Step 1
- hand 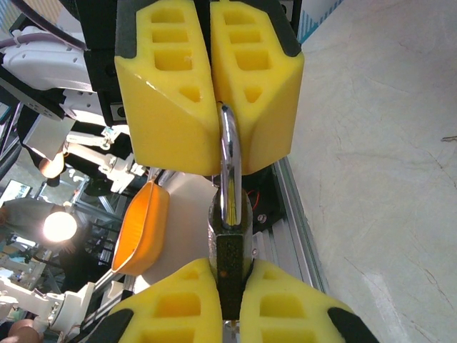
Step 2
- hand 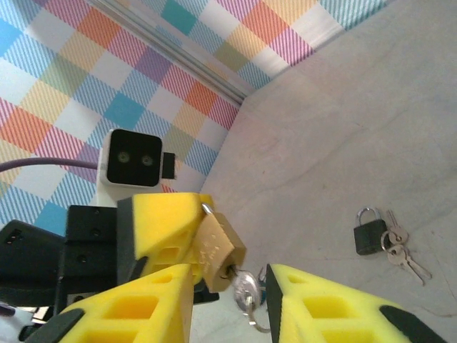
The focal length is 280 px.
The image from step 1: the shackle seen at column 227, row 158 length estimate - 30 millimeters
